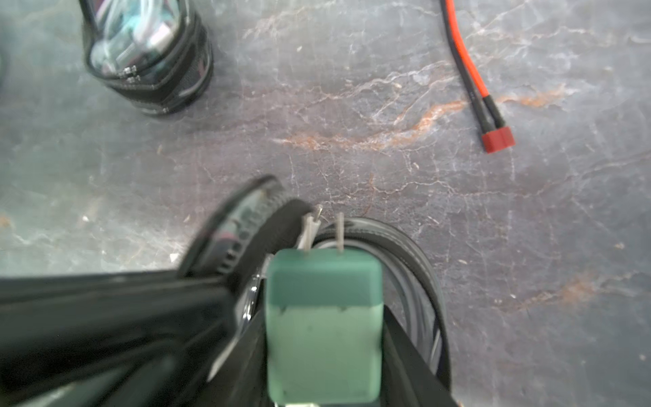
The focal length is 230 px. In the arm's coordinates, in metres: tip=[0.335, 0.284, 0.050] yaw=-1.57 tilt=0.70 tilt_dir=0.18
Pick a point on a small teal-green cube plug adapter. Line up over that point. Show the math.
Small teal-green cube plug adapter: pixel (323, 352)
Going straight down, the gripper lands at: (321, 327)
Error right in the picture ~ 0.003 m
Error up in the picture ~ -0.002 m
Picture right, in the arm's axes = (cos(yaw), sin(yaw)) = (cos(-1.57), sin(-1.57)) = (0.001, -1.000)
Picture up, in the arm's axes = (-sin(yaw), cos(yaw)) = (1.000, 0.001)
Move = error right * picture right + error up * picture up = 0.003 * (0.001, -1.000) + (-0.002) * (1.000, 0.001) = (-0.002, -0.003) m
Goal = tip + move = (0.335, 0.284) + (-0.002, -0.003) = (0.333, 0.281) m
Length of the move = sqrt((-0.002)**2 + (-0.003)**2) = 0.004 m
Lined up already (within 0.02 m)? 0.004 < 0.02, so yes
